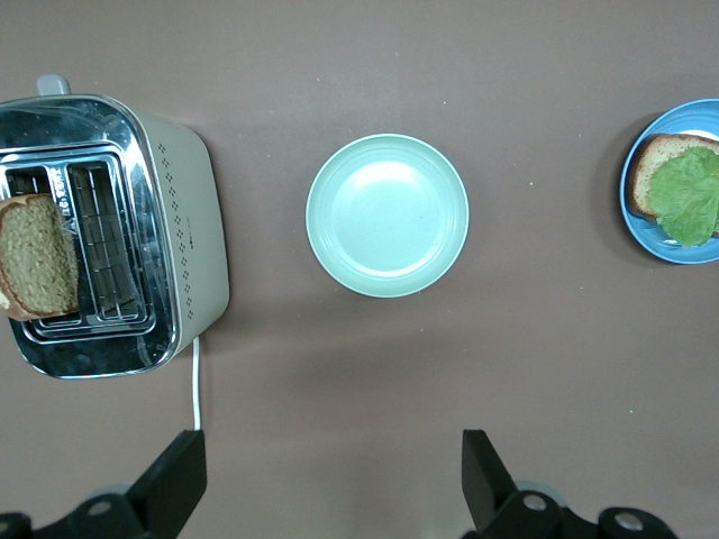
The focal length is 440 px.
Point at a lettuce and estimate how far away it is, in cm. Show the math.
Position in the image: (685, 184)
Edge pixels: (683, 153), (683, 245)
Size in the image = 245 - 153 = 92 px
Actual size ≈ 10.9 cm
Depth = focal length × actual size / size in the image = 440 × 10.9 / 92 = 52.1 cm
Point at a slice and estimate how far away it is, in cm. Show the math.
Position in the image: (38, 261)
Edge pixels: (36, 194), (39, 316)
Size in the image = √((39 - 36)² + (316 - 194)²) = 122 px
Actual size ≈ 10.5 cm
Depth = focal length × actual size / size in the image = 440 × 10.5 / 122 = 37.9 cm
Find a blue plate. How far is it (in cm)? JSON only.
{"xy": [698, 117], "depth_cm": 53.2}
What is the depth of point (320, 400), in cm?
60.3
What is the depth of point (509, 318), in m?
0.584
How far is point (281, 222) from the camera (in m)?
0.558
